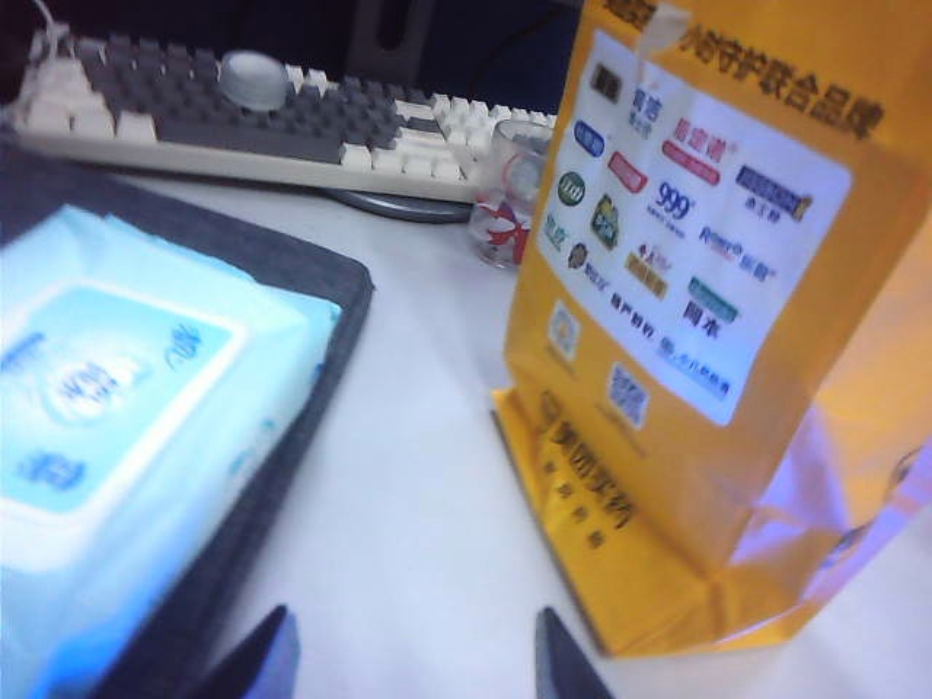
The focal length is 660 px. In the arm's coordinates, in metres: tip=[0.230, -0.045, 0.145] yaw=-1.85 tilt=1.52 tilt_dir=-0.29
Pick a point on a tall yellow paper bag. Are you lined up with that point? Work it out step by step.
Tall yellow paper bag: pixel (696, 342)
Going straight down, the gripper lands: below the picture
Gap right in the picture ≈ 0.074 m
Gap up in the picture ≈ 0.107 m
Picture right, in the arm's axes = (cos(yaw), sin(yaw)) = (cos(-1.85), sin(-1.85)) = (-0.276, -0.961)
Picture up, in the arm's axes = (-sin(yaw), cos(yaw)) = (0.961, -0.276)
Move = gap right · picture right + gap up · picture up = 0.074 · (-0.276, -0.961) + 0.107 · (0.961, -0.276) = (0.082, -0.101) m
Target = tip + move = (0.230, -0.045) + (0.082, -0.101) = (0.312, -0.146) m
Length of the move = √(0.082² + (-0.101)²) = 0.130 m
Lined up (within 0.02 m)? 0.130 ≥ 0.02, so no
